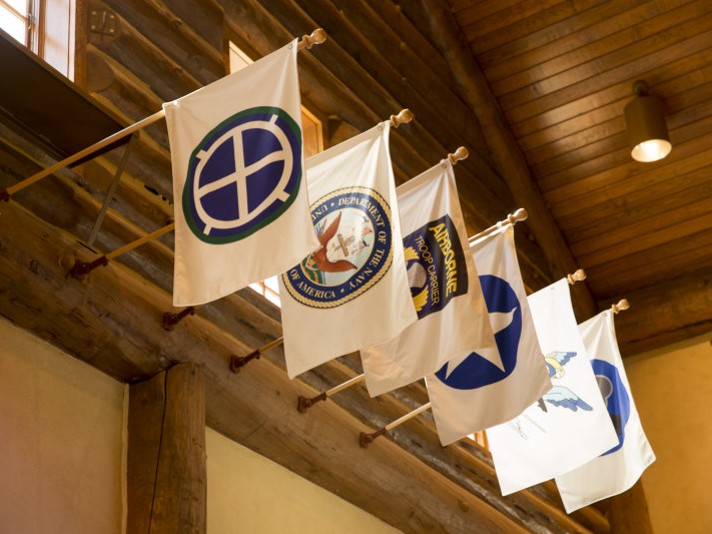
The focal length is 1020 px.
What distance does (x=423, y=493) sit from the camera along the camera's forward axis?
7015 mm

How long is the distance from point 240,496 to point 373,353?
1.21 meters

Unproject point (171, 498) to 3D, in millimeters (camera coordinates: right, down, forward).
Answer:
(-872, 1095, 4829)

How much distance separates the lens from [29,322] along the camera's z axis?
15.5ft

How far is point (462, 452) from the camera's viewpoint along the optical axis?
7.92 meters

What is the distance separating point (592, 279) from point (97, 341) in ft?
26.5

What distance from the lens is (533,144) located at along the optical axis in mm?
11198

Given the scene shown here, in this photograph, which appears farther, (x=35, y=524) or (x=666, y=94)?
(x=666, y=94)

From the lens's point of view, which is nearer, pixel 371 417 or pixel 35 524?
pixel 35 524

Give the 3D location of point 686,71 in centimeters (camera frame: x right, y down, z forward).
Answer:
(337, -199, 1047)

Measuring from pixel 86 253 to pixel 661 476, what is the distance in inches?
304

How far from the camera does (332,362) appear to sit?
675 cm

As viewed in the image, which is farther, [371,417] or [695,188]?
[695,188]

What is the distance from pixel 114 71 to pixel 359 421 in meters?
2.69

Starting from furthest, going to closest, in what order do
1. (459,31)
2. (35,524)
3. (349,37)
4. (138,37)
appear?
(459,31), (349,37), (138,37), (35,524)

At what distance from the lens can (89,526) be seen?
4687 mm

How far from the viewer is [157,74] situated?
20.2 feet

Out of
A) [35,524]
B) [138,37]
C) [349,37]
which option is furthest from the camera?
[349,37]

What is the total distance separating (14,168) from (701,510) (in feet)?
26.7

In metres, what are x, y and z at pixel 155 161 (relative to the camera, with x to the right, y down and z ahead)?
(-1.15, -0.60, 5.84)

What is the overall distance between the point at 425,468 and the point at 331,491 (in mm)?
972

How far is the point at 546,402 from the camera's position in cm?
649

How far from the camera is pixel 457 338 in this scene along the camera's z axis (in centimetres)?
501
